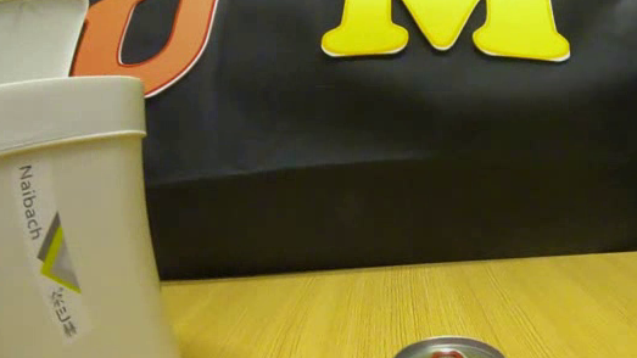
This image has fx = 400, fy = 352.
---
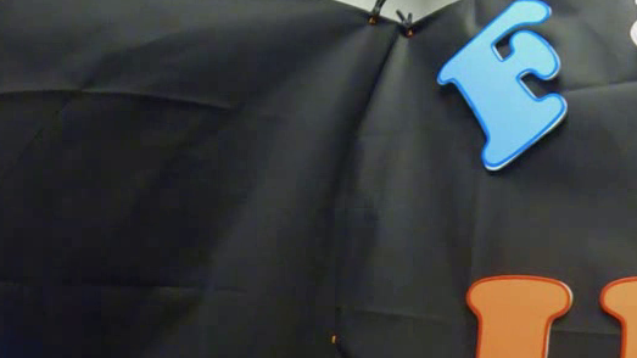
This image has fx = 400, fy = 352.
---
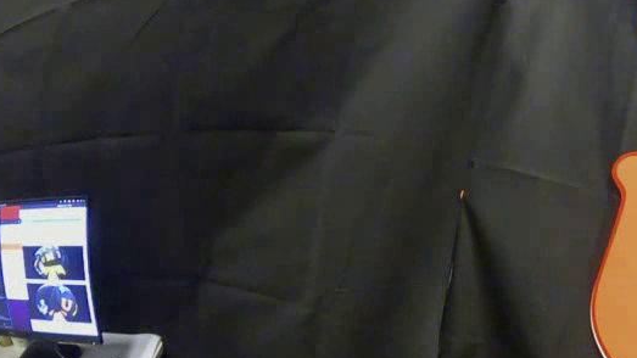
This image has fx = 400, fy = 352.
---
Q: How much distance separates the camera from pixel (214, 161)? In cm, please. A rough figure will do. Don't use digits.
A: sixty-seven centimetres
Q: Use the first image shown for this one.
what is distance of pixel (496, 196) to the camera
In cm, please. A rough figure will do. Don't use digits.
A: fifty centimetres
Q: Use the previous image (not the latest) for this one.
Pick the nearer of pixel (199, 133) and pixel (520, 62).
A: pixel (520, 62)
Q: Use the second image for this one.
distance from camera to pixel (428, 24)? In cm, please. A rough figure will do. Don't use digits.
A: eighty-three centimetres
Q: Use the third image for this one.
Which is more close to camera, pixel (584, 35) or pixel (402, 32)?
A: pixel (584, 35)
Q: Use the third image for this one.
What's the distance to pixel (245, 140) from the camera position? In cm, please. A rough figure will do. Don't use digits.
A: sixty-six centimetres
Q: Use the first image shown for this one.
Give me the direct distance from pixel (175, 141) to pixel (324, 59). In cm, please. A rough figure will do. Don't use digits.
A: twenty-four centimetres
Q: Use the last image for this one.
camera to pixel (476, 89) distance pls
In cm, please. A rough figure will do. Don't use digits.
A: fifty-nine centimetres
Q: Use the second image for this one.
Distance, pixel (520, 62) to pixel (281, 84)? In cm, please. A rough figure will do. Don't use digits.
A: forty-four centimetres
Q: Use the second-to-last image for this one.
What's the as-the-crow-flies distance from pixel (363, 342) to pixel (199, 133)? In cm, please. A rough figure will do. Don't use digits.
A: fifty-one centimetres
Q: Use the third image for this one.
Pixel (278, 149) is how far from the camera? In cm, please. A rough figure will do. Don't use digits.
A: sixty-five centimetres
